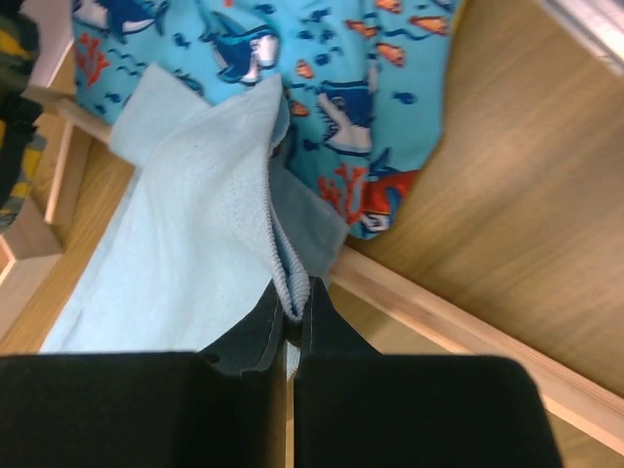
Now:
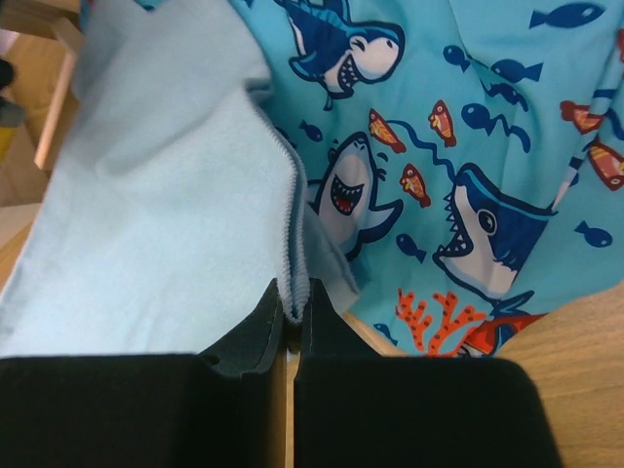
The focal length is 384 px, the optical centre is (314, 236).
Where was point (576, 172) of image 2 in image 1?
[377, 62]
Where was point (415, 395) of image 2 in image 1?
on the gripper
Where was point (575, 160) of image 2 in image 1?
[371, 54]
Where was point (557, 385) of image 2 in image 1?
[452, 235]
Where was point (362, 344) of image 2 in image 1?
on the gripper
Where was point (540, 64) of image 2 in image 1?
[329, 7]
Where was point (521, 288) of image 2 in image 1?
[380, 146]
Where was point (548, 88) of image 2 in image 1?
[336, 16]
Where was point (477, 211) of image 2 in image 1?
[333, 101]
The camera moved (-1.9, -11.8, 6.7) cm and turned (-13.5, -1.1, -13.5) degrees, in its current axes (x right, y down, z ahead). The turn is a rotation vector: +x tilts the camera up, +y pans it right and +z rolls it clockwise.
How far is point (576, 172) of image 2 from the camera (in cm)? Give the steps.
Same point in image 1: (377, 62)
Lens distortion: small
With the camera's turn undone = (377, 62) rotated by (13.5, 1.1, 13.5) degrees = (451, -38)
Parallax in y = -38 - 172 = -210 px
Pixels from centre = -38 - 236 = -274 px
Depth = (focal length * move down - pixels from centre * move ahead) / parallax = (384 * (-11.8) - (-274) * 6.7) / (-210) = (-4531.2 - (-1835.8)) / (-210) = -2695.4 / (-210) = 12.8 cm
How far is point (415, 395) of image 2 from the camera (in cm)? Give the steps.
Same point in image 1: it moves with the camera, so can't triangulate
Depth: about 3.1 cm
